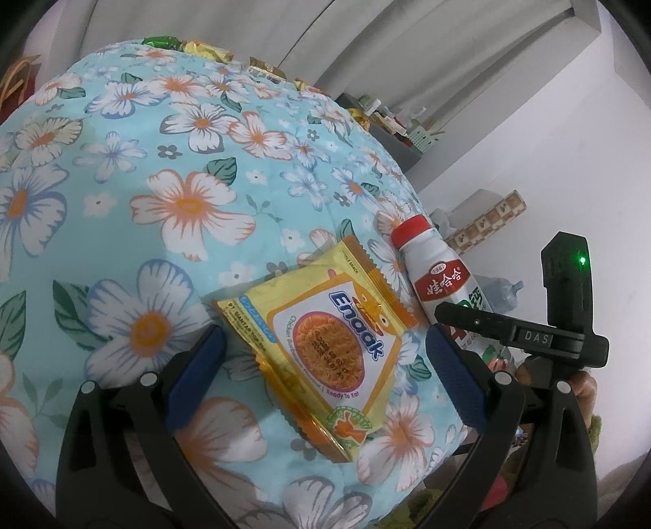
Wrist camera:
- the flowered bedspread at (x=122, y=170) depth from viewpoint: 10 centimetres
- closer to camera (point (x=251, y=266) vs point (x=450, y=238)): point (x=251, y=266)
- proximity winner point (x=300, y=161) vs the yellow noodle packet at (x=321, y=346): the yellow noodle packet at (x=321, y=346)
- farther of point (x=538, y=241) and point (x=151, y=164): point (x=538, y=241)
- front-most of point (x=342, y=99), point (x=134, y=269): point (x=134, y=269)
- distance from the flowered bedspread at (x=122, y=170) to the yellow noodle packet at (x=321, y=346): 14 centimetres
